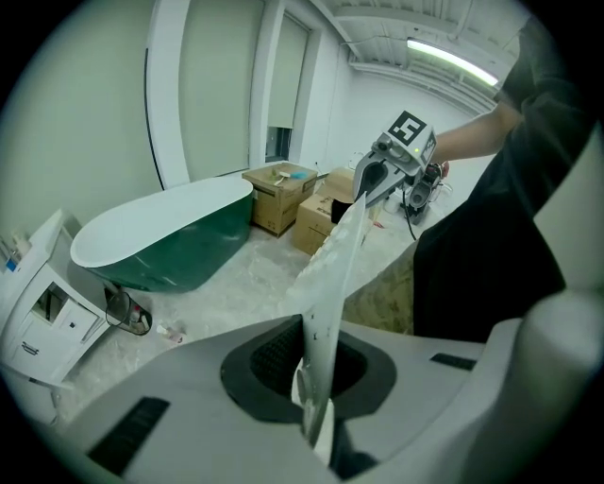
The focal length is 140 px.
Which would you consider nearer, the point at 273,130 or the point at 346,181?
the point at 346,181

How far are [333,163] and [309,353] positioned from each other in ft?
12.351

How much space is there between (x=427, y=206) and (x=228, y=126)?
3.548m

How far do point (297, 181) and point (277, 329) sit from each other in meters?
1.401

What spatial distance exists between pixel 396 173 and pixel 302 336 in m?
0.298

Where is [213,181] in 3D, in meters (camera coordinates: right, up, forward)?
(-0.838, 0.575, 1.162)

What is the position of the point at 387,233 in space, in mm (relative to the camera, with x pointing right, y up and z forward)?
(1296, 135, 1993)

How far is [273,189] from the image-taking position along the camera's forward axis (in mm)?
1154

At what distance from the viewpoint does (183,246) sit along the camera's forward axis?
650 mm

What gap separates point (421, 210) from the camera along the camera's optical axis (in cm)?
242.8

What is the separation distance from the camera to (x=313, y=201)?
3.988ft

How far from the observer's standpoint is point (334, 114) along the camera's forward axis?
2339 millimetres

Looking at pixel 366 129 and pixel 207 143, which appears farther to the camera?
pixel 366 129

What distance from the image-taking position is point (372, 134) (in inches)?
96.85

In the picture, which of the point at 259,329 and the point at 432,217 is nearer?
the point at 259,329

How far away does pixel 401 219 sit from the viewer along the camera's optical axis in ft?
8.100

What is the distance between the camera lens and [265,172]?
1359 millimetres
